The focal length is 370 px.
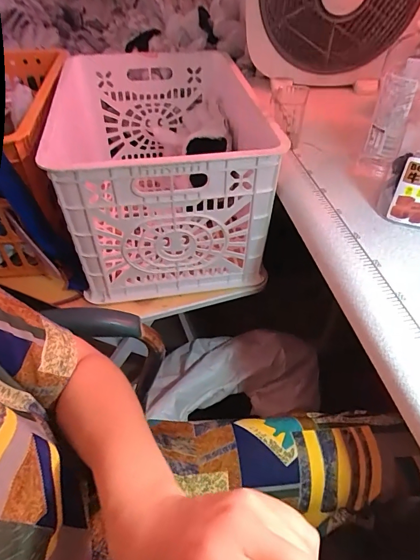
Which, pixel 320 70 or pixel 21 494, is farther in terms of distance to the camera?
pixel 320 70

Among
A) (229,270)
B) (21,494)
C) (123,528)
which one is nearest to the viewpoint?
(123,528)

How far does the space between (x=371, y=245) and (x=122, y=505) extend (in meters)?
0.39

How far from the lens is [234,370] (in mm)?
801

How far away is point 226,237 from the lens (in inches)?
24.40

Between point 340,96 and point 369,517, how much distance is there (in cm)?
77.5

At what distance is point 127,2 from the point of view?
1322 millimetres

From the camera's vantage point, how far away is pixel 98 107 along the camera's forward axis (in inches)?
33.59

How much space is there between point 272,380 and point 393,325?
18.97 inches

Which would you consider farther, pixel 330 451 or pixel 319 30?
pixel 319 30

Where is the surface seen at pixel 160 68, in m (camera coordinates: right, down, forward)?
(-0.107, -0.464, 0.819)

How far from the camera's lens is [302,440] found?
44.9 centimetres

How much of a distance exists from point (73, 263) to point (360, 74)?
0.67 m

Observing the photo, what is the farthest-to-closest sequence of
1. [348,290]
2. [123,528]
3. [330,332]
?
[330,332] → [348,290] → [123,528]

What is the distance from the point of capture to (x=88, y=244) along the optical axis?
577 millimetres

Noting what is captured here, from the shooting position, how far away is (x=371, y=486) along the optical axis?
0.43m

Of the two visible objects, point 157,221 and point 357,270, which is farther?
point 157,221

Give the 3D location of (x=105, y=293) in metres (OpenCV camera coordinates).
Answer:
(-0.183, 0.024, 0.657)

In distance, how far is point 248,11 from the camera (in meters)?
0.69

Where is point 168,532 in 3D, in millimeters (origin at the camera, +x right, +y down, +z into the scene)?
(-21, 127, 188)

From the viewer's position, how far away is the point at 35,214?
0.61 meters

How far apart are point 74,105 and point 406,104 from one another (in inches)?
25.70

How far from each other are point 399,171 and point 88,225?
1.380ft
